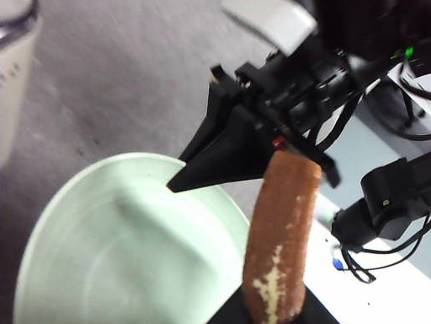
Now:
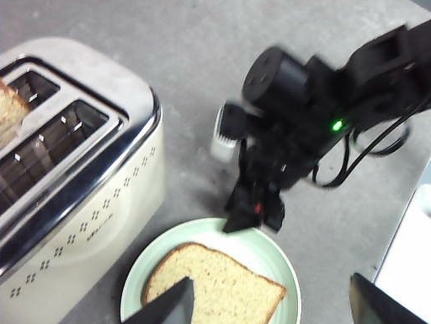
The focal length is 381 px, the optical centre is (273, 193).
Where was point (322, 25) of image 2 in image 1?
[219, 14]
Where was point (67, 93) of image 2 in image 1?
out of view
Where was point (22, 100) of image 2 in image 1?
out of view
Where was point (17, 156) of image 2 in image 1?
out of view
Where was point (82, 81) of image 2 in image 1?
out of view
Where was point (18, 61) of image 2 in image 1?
out of view
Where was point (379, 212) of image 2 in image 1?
hidden
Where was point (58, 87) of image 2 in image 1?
out of view
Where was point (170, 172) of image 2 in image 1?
[17, 130]
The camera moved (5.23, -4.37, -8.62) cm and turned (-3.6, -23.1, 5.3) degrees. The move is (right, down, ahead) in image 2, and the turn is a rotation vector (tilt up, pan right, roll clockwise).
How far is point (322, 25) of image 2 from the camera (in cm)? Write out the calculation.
In image 1: (219, 14)
Lens distortion: small
Without the rotation = (219, 14) rotated by (3.6, 23.1, -5.3) degrees = (357, -21)
Disparity in y = -21 − 25 = -46 px
Pixels from centre = -21 − 193 = -214 px
Depth = (focal length × move down − pixels from centre × move ahead) / disparity = (381 × (-4.37) − (-214) × (-8.62)) / (-46) = (-1664.97 − 1844.68) / (-46) = -3509.65 / (-46) = 76.3 cm
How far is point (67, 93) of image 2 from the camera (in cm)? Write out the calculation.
In image 1: out of view, so can't triangulate
Estimated depth ≈ 33.9 cm
